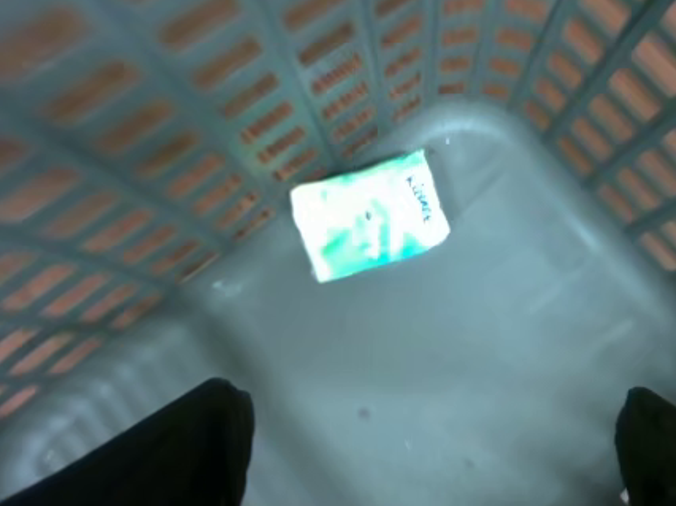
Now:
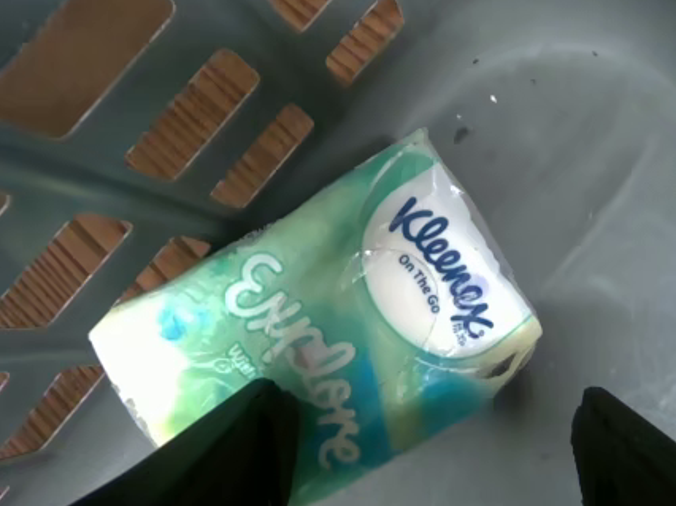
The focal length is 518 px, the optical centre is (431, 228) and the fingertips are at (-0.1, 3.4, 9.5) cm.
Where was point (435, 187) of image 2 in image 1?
[422, 171]
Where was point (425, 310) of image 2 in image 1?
[413, 209]
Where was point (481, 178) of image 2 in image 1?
[437, 172]
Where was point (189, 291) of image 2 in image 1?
[332, 186]
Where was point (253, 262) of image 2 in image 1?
[357, 181]
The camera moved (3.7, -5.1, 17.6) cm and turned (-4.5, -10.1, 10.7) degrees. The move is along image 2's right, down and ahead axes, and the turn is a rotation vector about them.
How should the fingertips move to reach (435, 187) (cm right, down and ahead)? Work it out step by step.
Same point in image 1: (422, 171)
Lens distortion: small
Corrected for the turn = (422, 171) rotated by (4.5, 10.1, -10.7) degrees = (499, 123)
Shift in x = 499 - 435 = 64 px
Pixels from centre = 499 - 431 = 68 px
Depth = (focal length * move right - pixels from centre * move ahead) / shift = (518 * 3.7 - 68 * 17.6) / 64 = (1916.6 - 1196.8) / 64 = 719.8 / 64 = 11.2 cm
Right of the camera = (x - centre x) * depth / focal length = (435 - 431) * 11.2 / 518 = 0.1 cm
Down from the camera = (y - centre y) * depth / focal length = (187 - 228) * 11.2 / 518 = -0.9 cm
From the fingertips = (right, down, depth) - fingertips = (0.1, -0.9, 11.2) - (-0.1, 3.4, 9.5) = (0.2, -4.3, 1.7) cm
Would closing now pinch that exact spot? no
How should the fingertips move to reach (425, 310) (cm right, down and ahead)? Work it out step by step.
Same point in image 1: (413, 209)
Lens distortion: small
Corrected for the turn = (413, 209) rotated by (4.5, 10.1, -10.7) degrees = (497, 163)
Shift in y = 163 - 310 = -147 px
Pixels from centre = 163 - 228 = -65 px
Depth = (focal length * move down - pixels from centre * move ahead) / shift = (518 * (-5.1) - (-65) * 17.6) / (-147) = (-2641.8 - (-1144)) / (-147) = -1497.8 / (-147) = 10.2 cm
Right of the camera = (x - centre x) * depth / focal length = (425 - 431) * 10.2 / 518 = -0.1 cm
Down from the camera = (y - centre y) * depth / focal length = (310 - 228) * 10.2 / 518 = 1.6 cm
From the fingertips = (right, down, depth) - fingertips = (-0.1, 1.6, 10.2) - (-0.1, 3.4, 9.5) = (0.0, -1.8, 0.7) cm
Would closing now pinch that exact spot? maybe
